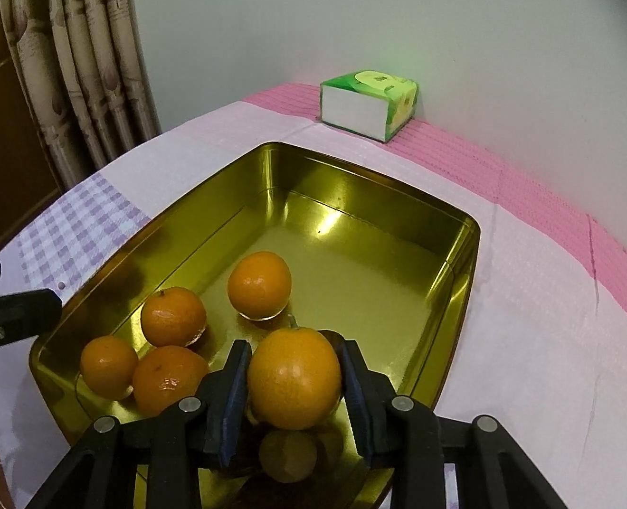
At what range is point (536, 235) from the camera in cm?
24.3

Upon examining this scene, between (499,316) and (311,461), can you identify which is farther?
(499,316)

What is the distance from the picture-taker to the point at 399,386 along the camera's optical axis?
14.6 cm

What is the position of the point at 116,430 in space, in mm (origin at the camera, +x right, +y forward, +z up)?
(-52, 54, -47)

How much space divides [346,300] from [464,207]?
0.169 m

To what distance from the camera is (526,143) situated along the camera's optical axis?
1.014 feet

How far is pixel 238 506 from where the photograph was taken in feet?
0.281

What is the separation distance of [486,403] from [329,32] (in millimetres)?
524

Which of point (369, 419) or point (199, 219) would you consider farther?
point (199, 219)

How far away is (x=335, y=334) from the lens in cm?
13.8

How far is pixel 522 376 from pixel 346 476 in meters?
0.134

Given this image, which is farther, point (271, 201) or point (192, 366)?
point (271, 201)

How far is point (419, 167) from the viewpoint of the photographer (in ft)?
0.996

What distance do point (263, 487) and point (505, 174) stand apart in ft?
1.339

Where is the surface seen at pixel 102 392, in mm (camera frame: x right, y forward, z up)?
(-108, 108, -70)

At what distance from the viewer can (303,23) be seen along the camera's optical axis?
15.47 inches

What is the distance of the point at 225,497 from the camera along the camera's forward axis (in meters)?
0.101
